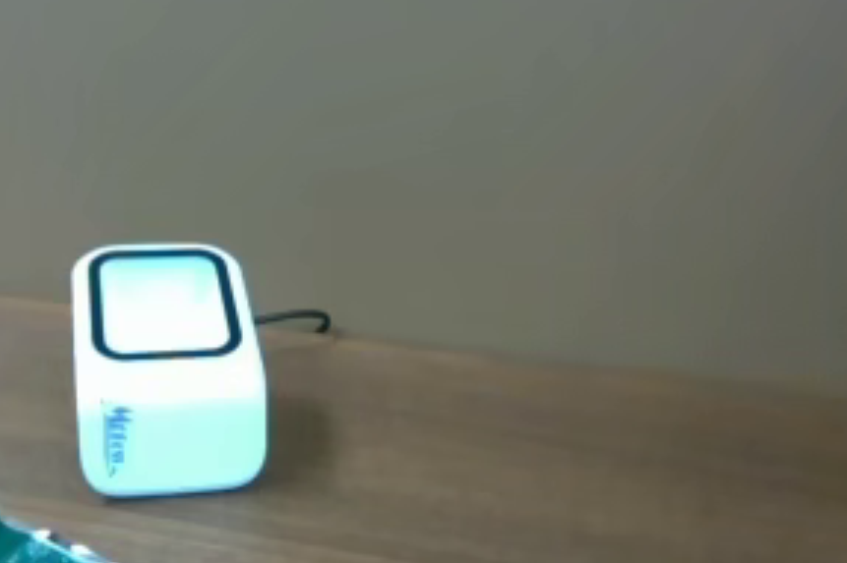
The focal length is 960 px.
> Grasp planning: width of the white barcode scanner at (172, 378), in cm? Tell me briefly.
Edge to edge, the white barcode scanner at (172, 378) spans 8.7 cm.
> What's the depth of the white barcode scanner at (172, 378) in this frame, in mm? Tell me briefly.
The z-distance from the camera to the white barcode scanner at (172, 378) is 446 mm.
